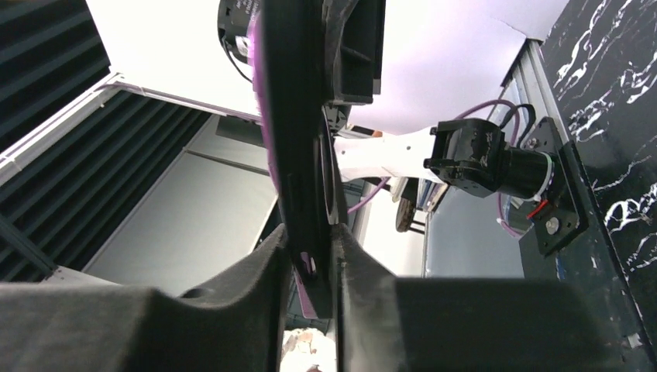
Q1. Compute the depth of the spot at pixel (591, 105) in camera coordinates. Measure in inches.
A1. 15.0 in

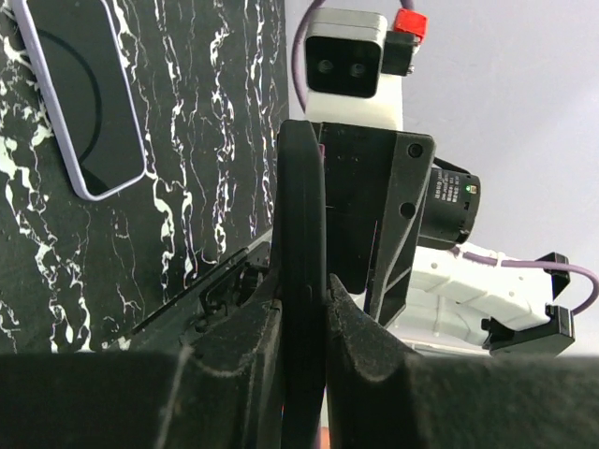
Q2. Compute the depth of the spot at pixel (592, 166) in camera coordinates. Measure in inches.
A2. 24.9 in

